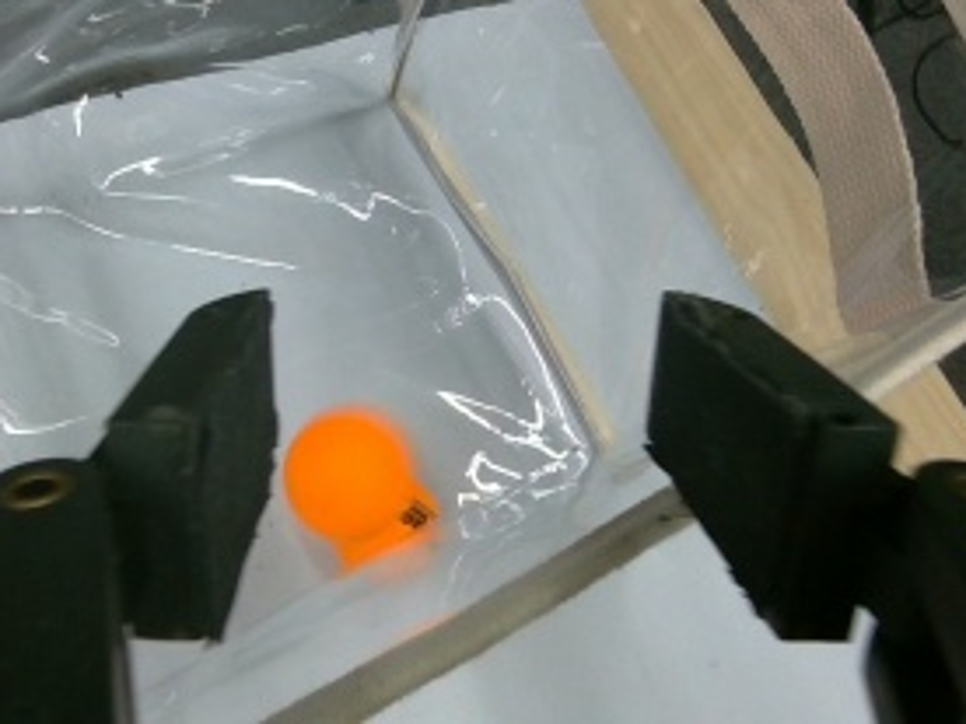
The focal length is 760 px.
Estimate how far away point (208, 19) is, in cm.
28.8
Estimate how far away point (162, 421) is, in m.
0.068
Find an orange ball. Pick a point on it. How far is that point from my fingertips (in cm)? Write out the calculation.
Where the fingertips would meet: at (461, 347), depth ≈ 11.2 cm
Orange ball: at (358, 498), depth ≈ 28.9 cm
Ahead = object depth - fingertip depth = 28.9 - 11.2 = 17.7 cm
Right of the fingertips ≈ -2.5 cm
Down from the fingertips ≈ 6.8 cm
Total distance = √(ahead² + right² + down²) = √(17.7² + (-2.5)² + 6.8²) = 19.1 cm
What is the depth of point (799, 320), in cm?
39.2
